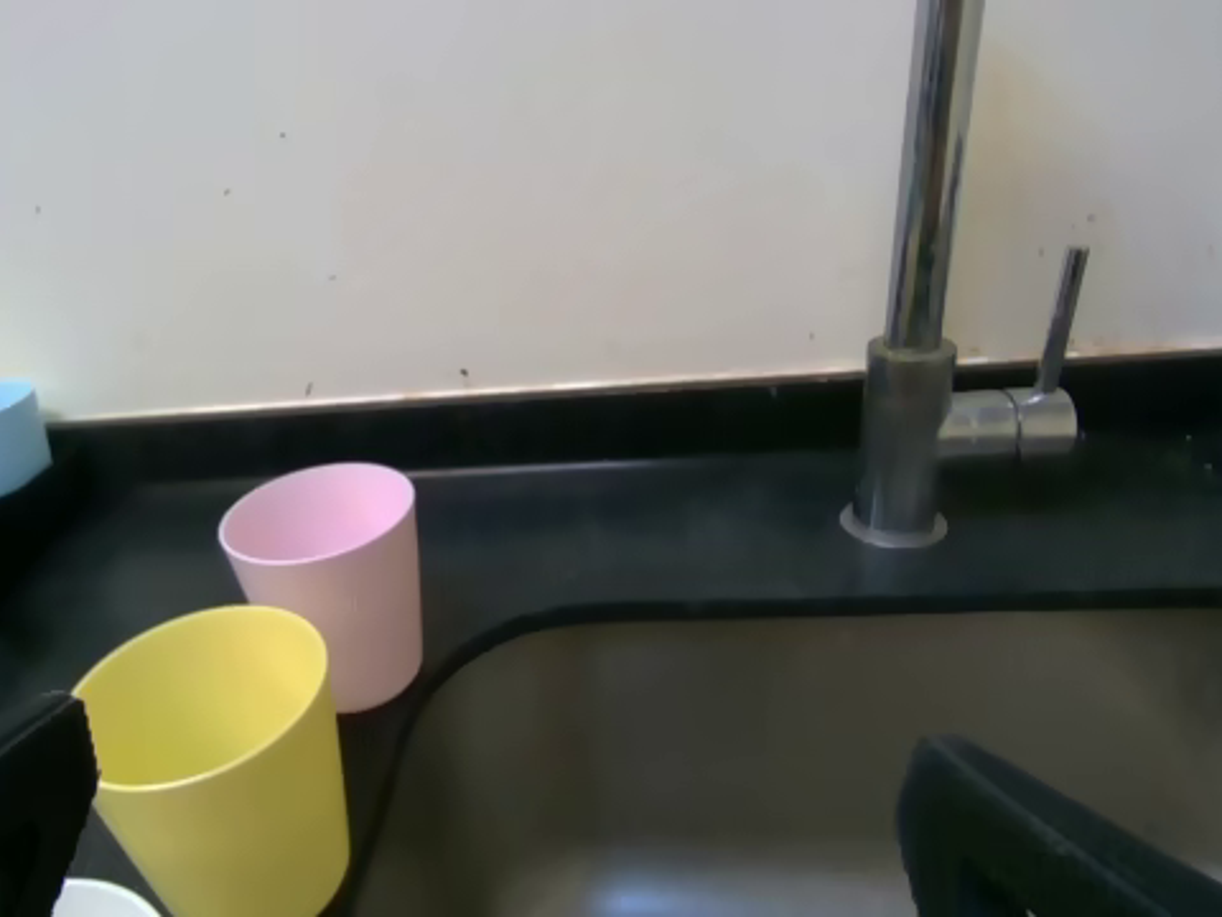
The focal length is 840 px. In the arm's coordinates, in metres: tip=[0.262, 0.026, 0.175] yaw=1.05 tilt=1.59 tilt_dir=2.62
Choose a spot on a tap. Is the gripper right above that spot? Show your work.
Tap: pixel (925, 424)
Going straight down, the gripper lands: below the picture
Error right in the picture ≈ 0.170 m
Error up in the picture ≈ 0.266 m
Picture right, in the arm's axes = (cos(yaw), sin(yaw)) = (cos(1.05), sin(1.05)) = (0.498, 0.867)
Picture up, in the arm's axes = (-sin(yaw), cos(yaw)) = (-0.867, 0.498)
Move = error right × picture right + error up × picture up = 0.170 × (0.498, 0.867) + 0.266 × (-0.867, 0.498) = (-0.146, 0.280) m
Target = tip + move = (0.262, 0.026) + (-0.146, 0.280) = (0.116, 0.306) m
Distance to move = √((-0.146)² + 0.280²) = 0.316 m
Lined up (within 0.02 m)? 0.316 ≥ 0.02, so no
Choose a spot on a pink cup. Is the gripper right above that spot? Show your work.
Pink cup: pixel (286, 526)
Going straight down, the gripper lands: below the picture
Error right in the picture ≈ -0.107 m
Error up in the picture ≈ 0.220 m
Picture right, in the arm's axes = (cos(yaw), sin(yaw)) = (cos(1.05), sin(1.05)) = (0.498, 0.867)
Picture up, in the arm's axes = (-sin(yaw), cos(yaw)) = (-0.867, 0.498)
Move = error right × picture right + error up × picture up = -0.107 × (0.498, 0.867) + 0.220 × (-0.867, 0.498) = (-0.244, 0.017) m
Target = tip + move = (0.262, 0.026) + (-0.244, 0.017) = (0.018, 0.043) m
Distance to move = √((-0.244)² + 0.017²) = 0.245 m
Lined up (within 0.02 m)? 0.245 ≥ 0.02, so no
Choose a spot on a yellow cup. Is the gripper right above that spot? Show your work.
Yellow cup: pixel (207, 699)
Going straight down, the gripper lands: below the picture
Error right in the picture ≈ -0.112 m
Error up in the picture ≈ 0.127 m
Picture right, in the arm's axes = (cos(yaw), sin(yaw)) = (cos(1.05), sin(1.05)) = (0.498, 0.867)
Picture up, in the arm's axes = (-sin(yaw), cos(yaw)) = (-0.867, 0.498)
Move = error right × picture right + error up × picture up = -0.112 × (0.498, 0.867) + 0.127 × (-0.867, 0.498) = (-0.166, -0.034) m
Target = tip + move = (0.262, 0.026) + (-0.166, -0.034) = (0.096, -0.008) m
Distance to move = √((-0.166)² + (-0.034)²) = 0.169 m
Lined up (within 0.02 m)? 0.169 ≥ 0.02, so no
